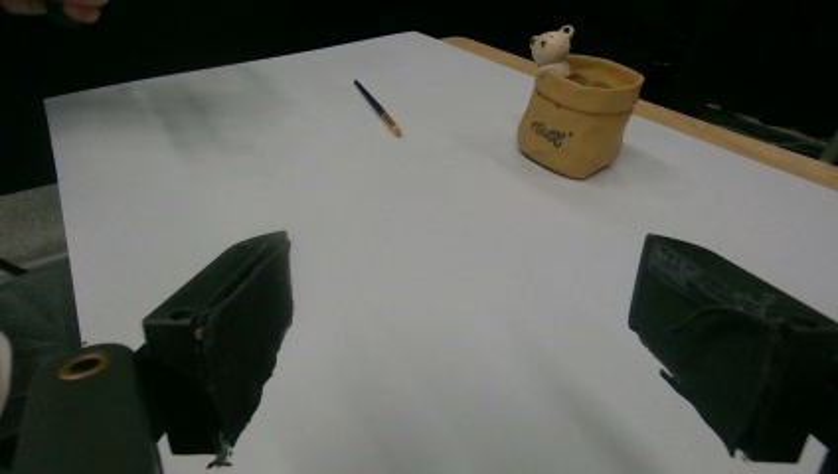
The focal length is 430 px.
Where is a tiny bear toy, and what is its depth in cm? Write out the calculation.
Position in the image: (548, 44)
Edges: (530, 50), (568, 50)
Size in the image = 568 - 530 = 38 px
Physical size ≈ 2.7 cm
Depth = focal length · physical size / size in the image = 430 · 2.7 / 38 = 30.6 cm
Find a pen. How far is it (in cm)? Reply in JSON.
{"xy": [368, 95], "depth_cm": 47.5}
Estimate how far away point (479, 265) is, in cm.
27.2
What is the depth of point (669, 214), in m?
0.315
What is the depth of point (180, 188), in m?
0.341
